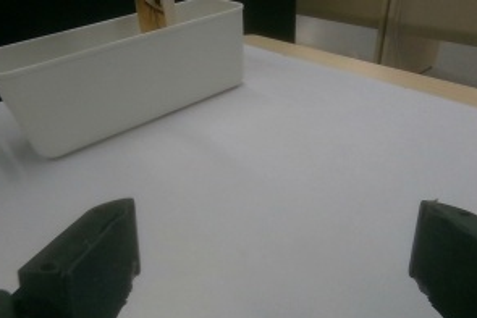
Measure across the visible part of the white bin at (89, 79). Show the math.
Actual size ≈ 25.7 cm
Edge pixels: (9, 106), (241, 49)
Size in pixels = sqrt((241 - 9)^2 + (106 - 49)^2) = 239 px
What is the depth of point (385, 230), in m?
0.250
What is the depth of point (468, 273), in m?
0.079
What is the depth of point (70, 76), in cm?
32.7
